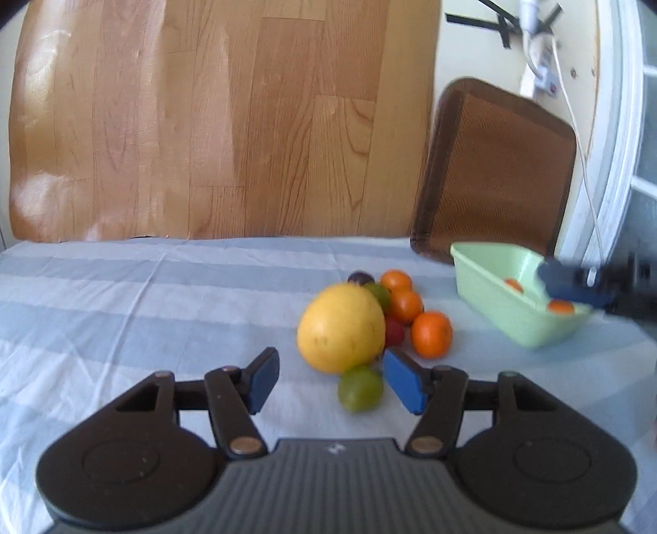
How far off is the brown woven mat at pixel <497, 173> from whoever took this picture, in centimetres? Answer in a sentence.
The depth of the brown woven mat at pixel <497, 173> is 45.9 centimetres.
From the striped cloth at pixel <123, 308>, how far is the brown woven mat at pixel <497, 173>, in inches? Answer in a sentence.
The brown woven mat at pixel <497, 173> lies at a distance from the striped cloth at pixel <123, 308> of about 22.6 inches.
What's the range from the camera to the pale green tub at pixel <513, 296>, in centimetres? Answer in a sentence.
The pale green tub at pixel <513, 296> has a depth from the camera of 24.8 centimetres.
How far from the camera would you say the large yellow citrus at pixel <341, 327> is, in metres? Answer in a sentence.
The large yellow citrus at pixel <341, 327> lies at roughly 0.180 metres from the camera.
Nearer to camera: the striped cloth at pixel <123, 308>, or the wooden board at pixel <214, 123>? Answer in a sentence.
Looking at the striped cloth at pixel <123, 308> and the wooden board at pixel <214, 123>, the camera sits closer to the striped cloth.
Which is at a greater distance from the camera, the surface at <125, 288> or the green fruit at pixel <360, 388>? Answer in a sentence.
Comparing the green fruit at pixel <360, 388> and the surface at <125, 288>, the more distant object is the surface at <125, 288>.
